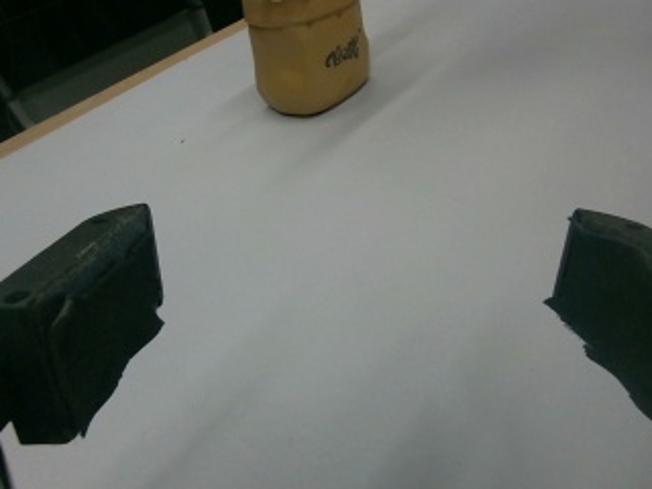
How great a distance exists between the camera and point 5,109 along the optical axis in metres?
1.369

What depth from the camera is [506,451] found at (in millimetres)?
129

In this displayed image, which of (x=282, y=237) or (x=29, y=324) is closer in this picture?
(x=29, y=324)

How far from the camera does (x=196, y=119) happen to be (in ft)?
1.116

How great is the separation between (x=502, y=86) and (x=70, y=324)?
0.294 m

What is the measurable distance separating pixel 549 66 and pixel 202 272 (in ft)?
0.862

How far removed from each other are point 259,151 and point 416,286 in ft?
0.499

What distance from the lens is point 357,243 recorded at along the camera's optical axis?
0.206 metres

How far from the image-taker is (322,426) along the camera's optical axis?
0.145 m

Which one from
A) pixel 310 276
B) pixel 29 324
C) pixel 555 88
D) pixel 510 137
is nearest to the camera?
pixel 29 324

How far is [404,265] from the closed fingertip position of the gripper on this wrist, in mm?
82

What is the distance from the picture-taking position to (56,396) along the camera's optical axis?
6.6cm

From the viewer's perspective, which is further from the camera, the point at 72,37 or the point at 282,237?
the point at 72,37

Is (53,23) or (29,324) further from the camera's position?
(53,23)

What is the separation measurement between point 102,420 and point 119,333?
4.20 inches

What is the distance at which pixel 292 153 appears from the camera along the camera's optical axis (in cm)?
27.6

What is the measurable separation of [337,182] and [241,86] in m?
0.176

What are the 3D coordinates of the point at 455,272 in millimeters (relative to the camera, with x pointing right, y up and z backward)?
(54, -11, -183)

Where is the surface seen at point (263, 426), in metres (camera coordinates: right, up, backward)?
(-0.021, -0.062, -0.149)

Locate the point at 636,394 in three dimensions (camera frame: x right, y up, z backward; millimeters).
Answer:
(54, -26, -76)

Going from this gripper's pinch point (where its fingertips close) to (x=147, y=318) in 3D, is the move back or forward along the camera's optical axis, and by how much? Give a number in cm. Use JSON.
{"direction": "back", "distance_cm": 2.4}

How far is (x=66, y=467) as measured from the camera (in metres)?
0.151

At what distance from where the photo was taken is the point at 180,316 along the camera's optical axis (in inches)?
7.63

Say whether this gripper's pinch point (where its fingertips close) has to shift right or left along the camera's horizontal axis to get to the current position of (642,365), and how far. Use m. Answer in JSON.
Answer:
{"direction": "right", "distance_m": 0.044}

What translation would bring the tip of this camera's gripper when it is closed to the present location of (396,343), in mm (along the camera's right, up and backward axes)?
(16, -30, -51)

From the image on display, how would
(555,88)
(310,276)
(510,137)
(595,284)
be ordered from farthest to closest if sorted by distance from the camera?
(555,88), (510,137), (310,276), (595,284)
